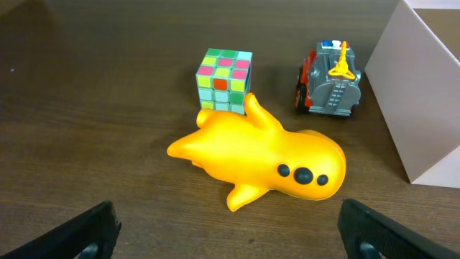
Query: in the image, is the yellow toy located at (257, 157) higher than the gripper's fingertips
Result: Yes
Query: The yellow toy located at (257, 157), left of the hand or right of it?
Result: Right
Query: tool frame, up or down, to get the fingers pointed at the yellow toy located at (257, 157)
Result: Down
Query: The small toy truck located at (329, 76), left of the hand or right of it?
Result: Right
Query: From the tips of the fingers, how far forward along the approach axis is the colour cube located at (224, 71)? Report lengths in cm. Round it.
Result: Approx. 19 cm
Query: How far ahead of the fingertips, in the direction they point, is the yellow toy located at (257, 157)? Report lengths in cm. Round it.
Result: Approx. 9 cm
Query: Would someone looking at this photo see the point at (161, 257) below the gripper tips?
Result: Yes
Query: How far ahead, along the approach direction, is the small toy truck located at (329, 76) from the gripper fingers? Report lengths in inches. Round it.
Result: Approx. 6 in
